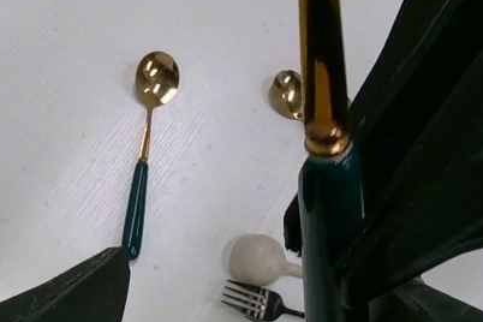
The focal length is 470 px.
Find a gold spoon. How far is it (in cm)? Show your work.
Pixel: (286, 94)
Edges: (285, 70), (285, 117)
Span in the image = 117 - 70 = 47 px
Actual span ~ 4.5 cm
Distance from the camera = focal length * actual span / span in the image = 470 * 4.5 / 47 = 45.0 cm
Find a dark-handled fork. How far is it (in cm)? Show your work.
Pixel: (256, 302)
Edges: (258, 319), (268, 289)
Span in the image = sqrt((268 - 258)**2 + (319 - 289)**2) = 32 px
Actual span ~ 2.6 cm
Distance from the camera = focal length * actual span / span in the image = 470 * 2.6 / 32 = 38.2 cm
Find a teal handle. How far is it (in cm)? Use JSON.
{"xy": [136, 204], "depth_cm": 39.0}
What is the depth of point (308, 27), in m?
0.074
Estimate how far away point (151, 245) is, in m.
0.394
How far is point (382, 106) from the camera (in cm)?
9.0
